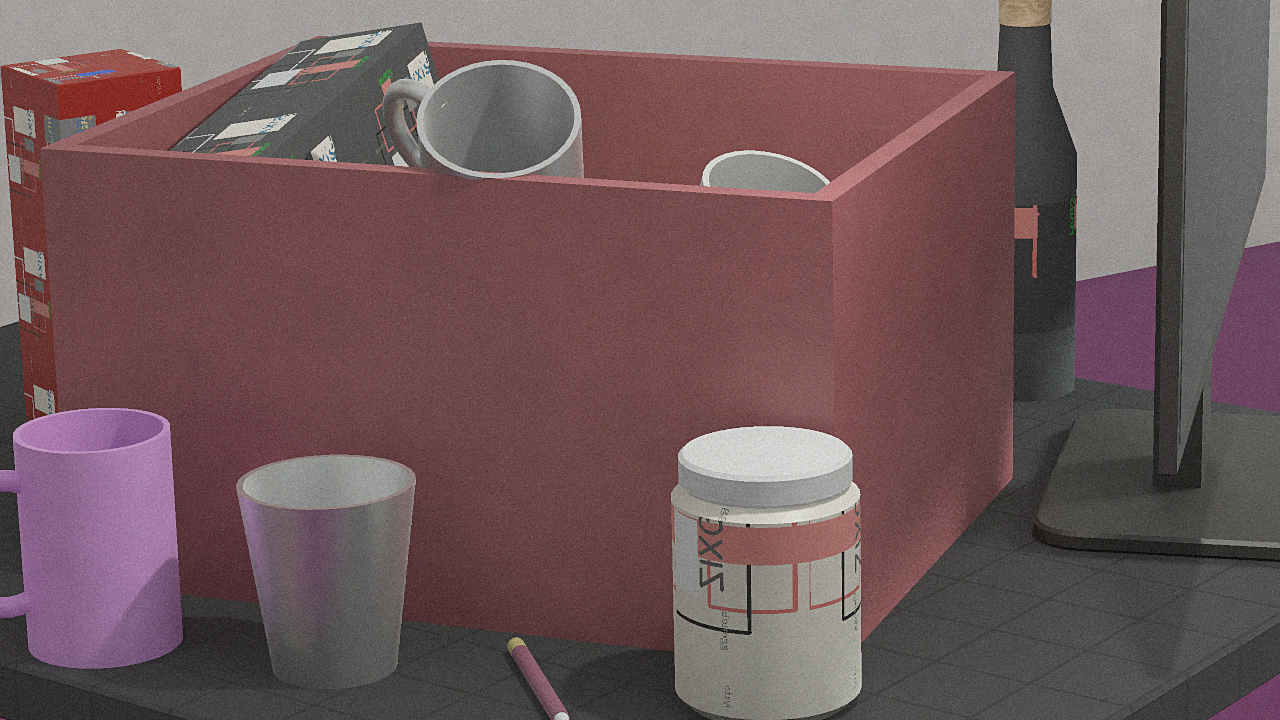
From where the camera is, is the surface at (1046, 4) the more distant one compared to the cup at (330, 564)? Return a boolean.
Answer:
True
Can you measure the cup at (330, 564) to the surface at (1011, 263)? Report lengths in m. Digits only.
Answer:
0.45
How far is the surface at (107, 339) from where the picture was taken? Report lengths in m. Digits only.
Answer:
1.70
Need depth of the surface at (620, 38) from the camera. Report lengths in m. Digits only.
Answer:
5.26
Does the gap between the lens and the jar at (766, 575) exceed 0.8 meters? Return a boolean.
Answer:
True
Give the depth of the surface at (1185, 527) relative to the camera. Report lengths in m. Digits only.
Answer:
1.76
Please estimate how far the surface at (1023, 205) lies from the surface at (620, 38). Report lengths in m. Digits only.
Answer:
3.32
